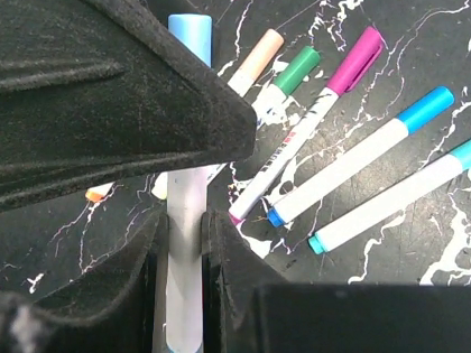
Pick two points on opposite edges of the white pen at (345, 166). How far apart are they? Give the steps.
True size ≈ 12.2 cm
Edges: (270, 221), (450, 91)
Apparent size = √((450 − 270)² + (221 − 91)²) = 222 px
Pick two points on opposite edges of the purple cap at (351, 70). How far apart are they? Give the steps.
True size ≈ 4.0 cm
Edges: (336, 92), (378, 33)
Apparent size = √((378 − 336)² + (92 − 33)²) = 72 px
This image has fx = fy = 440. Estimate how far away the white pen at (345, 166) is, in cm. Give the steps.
Distance from the camera = focal length × true size ÷ apparent size = 440 × 12.2 ÷ 222 = 24.2 cm
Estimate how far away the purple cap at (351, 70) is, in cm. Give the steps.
Distance from the camera = focal length × true size ÷ apparent size = 440 × 4.0 ÷ 72 = 24.4 cm
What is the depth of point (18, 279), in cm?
30.1
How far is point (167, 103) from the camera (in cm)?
9.0
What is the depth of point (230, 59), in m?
0.28
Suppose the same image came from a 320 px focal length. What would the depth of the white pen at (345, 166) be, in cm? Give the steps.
Distance from the camera = focal length × true size ÷ apparent size = 320 × 12.2 ÷ 222 = 17.6 cm
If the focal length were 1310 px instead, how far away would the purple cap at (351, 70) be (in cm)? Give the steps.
Distance from the camera = focal length × true size ÷ apparent size = 1310 × 4.0 ÷ 72 = 72.8 cm
